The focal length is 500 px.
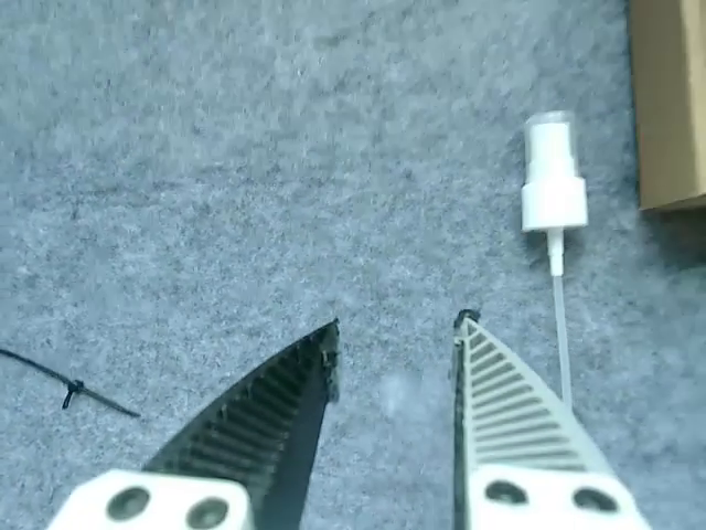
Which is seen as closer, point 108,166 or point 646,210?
point 646,210

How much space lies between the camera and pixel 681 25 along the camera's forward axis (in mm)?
152

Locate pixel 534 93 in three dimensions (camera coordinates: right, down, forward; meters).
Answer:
(0.072, -0.067, 0.198)

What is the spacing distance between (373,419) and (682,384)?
12.1cm

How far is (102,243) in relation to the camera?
22.9cm

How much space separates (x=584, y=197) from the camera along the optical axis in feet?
0.594

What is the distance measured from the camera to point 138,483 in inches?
3.02

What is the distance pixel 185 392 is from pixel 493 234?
0.495ft

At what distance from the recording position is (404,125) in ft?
0.676

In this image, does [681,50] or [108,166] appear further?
[108,166]

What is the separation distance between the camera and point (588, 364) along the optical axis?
198 millimetres

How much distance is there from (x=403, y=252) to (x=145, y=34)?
15.0 cm

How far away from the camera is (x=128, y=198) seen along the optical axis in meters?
0.226

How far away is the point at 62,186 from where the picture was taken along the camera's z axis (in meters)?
0.231

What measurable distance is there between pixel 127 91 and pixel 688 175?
0.223 m

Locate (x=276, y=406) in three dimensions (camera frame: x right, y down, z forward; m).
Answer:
(-0.016, 0.030, 0.103)

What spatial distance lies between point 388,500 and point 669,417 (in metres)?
0.116

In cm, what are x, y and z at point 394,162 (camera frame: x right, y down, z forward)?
(1.8, -4.2, 20.7)

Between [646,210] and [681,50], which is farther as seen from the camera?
[646,210]

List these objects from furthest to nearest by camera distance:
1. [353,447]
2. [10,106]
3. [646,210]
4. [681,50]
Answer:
[10,106]
[353,447]
[646,210]
[681,50]

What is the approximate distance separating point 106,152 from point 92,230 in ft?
0.118

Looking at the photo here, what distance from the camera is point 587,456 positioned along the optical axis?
0.269 ft

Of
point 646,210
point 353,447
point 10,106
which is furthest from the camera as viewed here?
point 10,106
